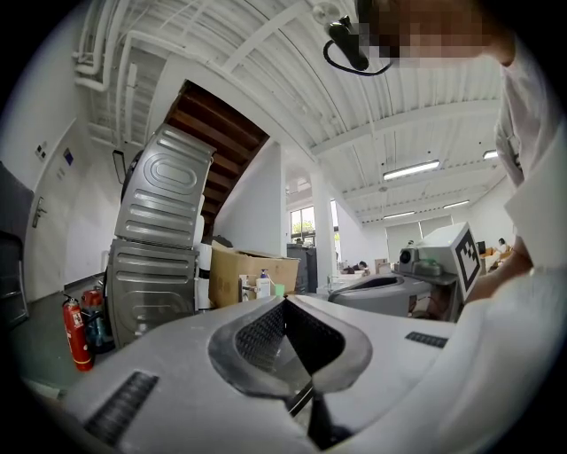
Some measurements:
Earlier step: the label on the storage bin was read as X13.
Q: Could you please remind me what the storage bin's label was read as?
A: It was read as X13.
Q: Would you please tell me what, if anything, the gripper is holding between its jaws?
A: The gripper does not appear to be holding anything.
Q: Depth of the point at <263, 285> from the viewer (feet)? Use a full sentence.
A: Relative to the camera, the point at <263, 285> sits at a depth of 2.5 ft.
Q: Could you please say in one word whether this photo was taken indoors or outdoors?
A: Indoors
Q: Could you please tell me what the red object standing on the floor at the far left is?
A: It is a fire extinguisher.
Q: Would you say point <358, 184> or point <226, 254> is farther from the camera? Use a full sentence.
A: Of point <358, 184> and point <226, 254>, the more remote from the camera is point <358, 184>.
Q: Depth to point <360, 230>, please. Report lengths in feet. Tell me briefly.
A: Point <360, 230> is at a depth of 17.6 ft.
